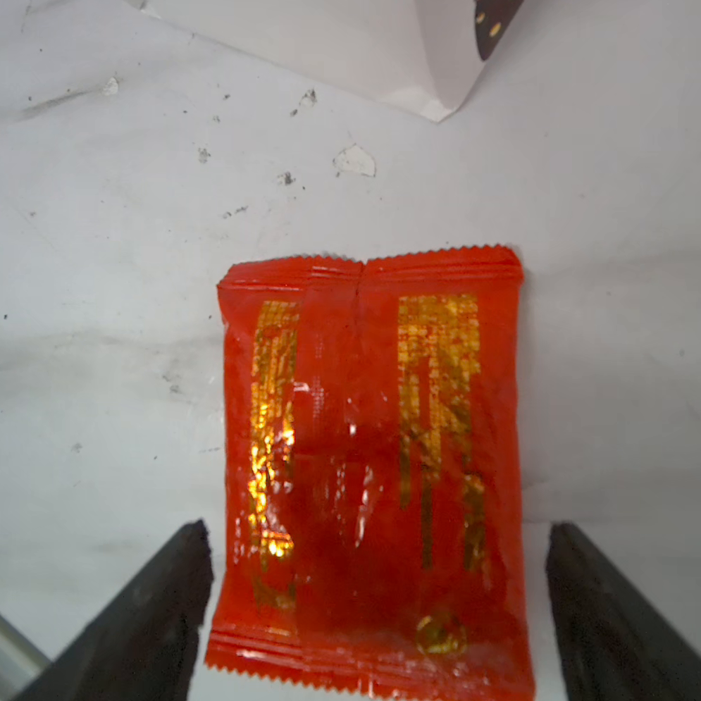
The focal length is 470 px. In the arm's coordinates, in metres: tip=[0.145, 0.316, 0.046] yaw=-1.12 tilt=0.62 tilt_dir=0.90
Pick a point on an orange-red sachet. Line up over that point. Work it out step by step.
Orange-red sachet: at (370, 597)
Spot straight below the gripper: (389, 517)
Gap right in the picture ≈ -0.005 m
Gap up in the picture ≈ -0.019 m
Picture right, in the arm's axes = (cos(yaw), sin(yaw)) = (cos(-1.12), sin(-1.12)) = (0.436, -0.900)
Picture up, in the arm's axes = (-sin(yaw), cos(yaw)) = (0.900, 0.436)
Move = gap right * picture right + gap up * picture up = -0.005 * (0.436, -0.900) + (-0.019) * (0.900, 0.436) = (-0.019, -0.004) m
Target = tip + move = (0.145, 0.316) + (-0.019, -0.004) = (0.126, 0.312) m
Length of the move = sqrt((-0.019)^2 + (-0.004)^2) = 0.019 m
Lined up already (within 0.02 m)? 0.019 < 0.02, so yes
